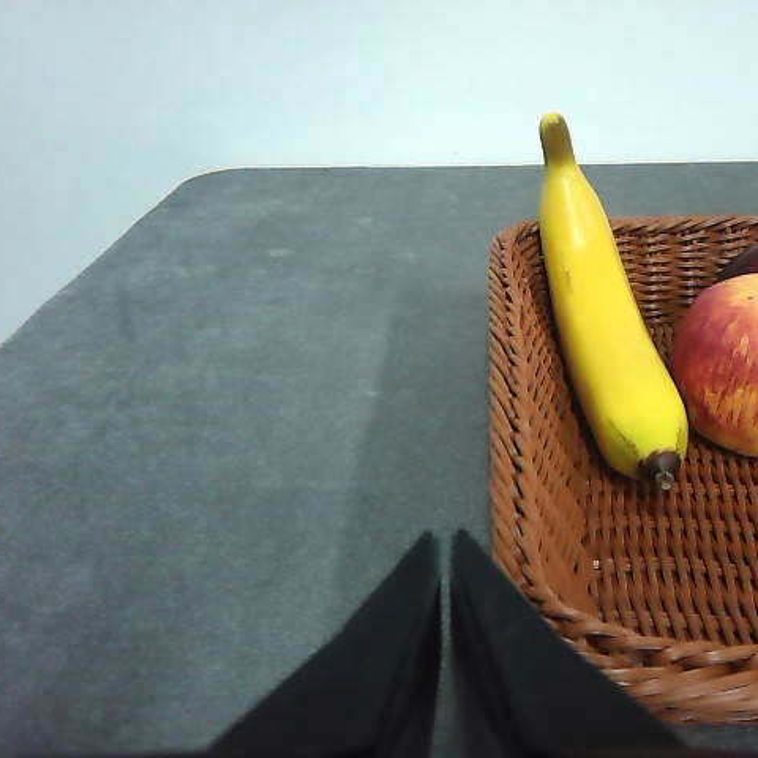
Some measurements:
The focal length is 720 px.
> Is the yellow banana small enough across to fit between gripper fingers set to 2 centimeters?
No.
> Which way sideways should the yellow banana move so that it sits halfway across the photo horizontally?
Left.
